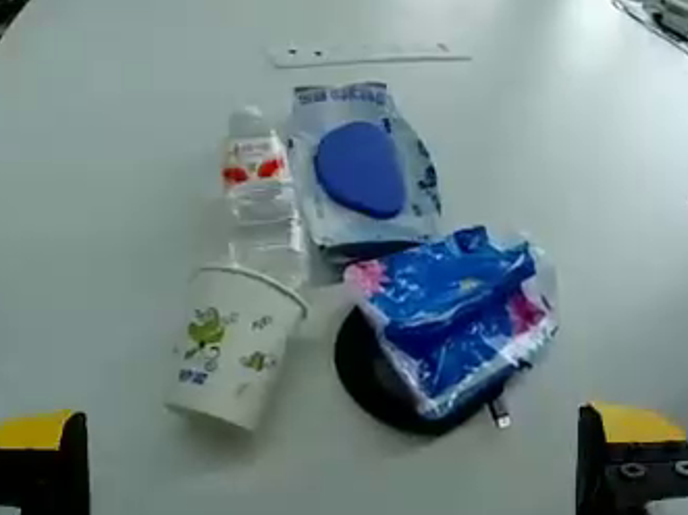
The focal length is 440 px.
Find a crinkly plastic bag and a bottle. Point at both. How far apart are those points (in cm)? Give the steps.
Crinkly plastic bag: pixel (460, 308), depth ≈ 25.7 cm
Bottle: pixel (267, 246), depth ≈ 29.0 cm
Offset across the image ≈ 12.7 cm
Depth offset = 29.0 − 25.7 = 3.3 cm
Straight-line distance = √(offset across the image² + depth offset²) = √(12.7² + 3.3²) = 13.1 cm
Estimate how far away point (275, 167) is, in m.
0.314
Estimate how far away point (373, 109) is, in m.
0.432
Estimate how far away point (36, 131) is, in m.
0.400
